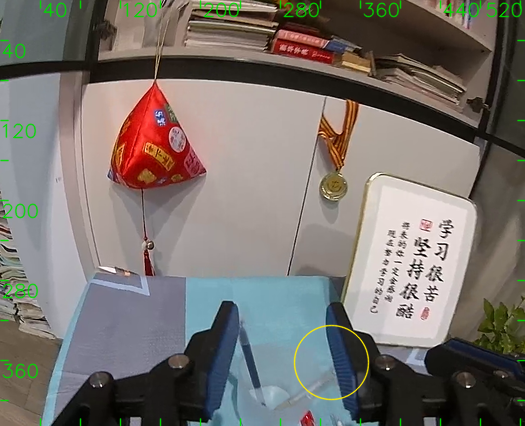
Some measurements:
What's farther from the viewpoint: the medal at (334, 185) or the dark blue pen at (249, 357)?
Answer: The medal.
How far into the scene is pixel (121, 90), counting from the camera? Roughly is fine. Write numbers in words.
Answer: Forty-seven centimetres.
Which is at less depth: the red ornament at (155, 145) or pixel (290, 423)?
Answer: Pixel (290, 423).
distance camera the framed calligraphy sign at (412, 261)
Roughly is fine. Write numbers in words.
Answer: Thirty-four centimetres.
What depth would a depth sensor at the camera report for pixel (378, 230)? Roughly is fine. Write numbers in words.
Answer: Thirty-five centimetres.
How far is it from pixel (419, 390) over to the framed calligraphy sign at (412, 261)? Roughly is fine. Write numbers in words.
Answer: Thirty-three centimetres.
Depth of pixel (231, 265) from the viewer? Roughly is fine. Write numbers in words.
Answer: Sixty-nine centimetres.
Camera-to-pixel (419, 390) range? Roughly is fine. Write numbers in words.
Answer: Five centimetres.
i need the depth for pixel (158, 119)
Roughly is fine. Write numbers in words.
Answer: Forty-four centimetres.
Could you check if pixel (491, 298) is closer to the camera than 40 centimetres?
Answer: No.
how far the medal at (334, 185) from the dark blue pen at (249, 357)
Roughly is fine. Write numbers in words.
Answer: Forty-seven centimetres.
